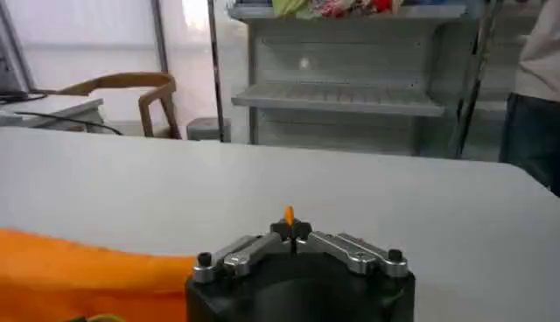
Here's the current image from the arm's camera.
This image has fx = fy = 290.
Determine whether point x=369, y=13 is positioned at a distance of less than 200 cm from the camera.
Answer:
yes
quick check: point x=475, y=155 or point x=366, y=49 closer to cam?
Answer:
point x=475, y=155
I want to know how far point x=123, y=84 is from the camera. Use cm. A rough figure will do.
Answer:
around 181 cm
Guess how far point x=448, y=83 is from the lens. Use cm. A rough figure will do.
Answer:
around 118 cm
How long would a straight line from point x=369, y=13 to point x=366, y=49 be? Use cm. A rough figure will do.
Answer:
around 41 cm
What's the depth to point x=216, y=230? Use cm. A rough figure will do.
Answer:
around 36 cm
